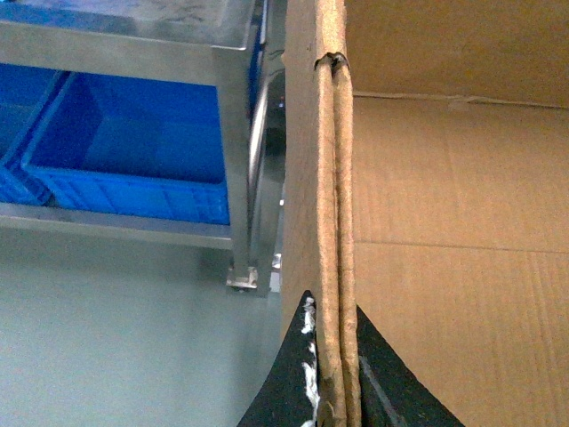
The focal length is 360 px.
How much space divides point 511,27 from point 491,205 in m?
0.13

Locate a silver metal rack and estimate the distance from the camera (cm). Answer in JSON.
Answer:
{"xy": [236, 178], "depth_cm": 61.1}

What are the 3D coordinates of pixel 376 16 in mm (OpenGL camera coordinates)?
(58, 141, -245)

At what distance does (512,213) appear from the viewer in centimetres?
29.5

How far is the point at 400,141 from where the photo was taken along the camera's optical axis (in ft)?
1.02

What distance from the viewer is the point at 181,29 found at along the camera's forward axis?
41.4cm

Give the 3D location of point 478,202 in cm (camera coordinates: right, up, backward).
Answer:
(15.4, 1.6, -29.7)

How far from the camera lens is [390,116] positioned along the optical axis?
0.32 m

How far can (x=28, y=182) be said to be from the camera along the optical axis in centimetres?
75.8

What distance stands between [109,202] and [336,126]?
0.81m

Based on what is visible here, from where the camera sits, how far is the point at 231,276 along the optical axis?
1.04 meters

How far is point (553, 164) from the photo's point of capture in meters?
0.31

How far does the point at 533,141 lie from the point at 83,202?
0.83 metres

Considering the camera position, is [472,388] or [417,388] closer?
[417,388]

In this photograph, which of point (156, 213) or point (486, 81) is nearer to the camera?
point (486, 81)

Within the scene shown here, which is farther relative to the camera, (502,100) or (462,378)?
(502,100)

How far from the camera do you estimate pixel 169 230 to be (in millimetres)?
806

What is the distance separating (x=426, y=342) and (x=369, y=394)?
8.22 inches
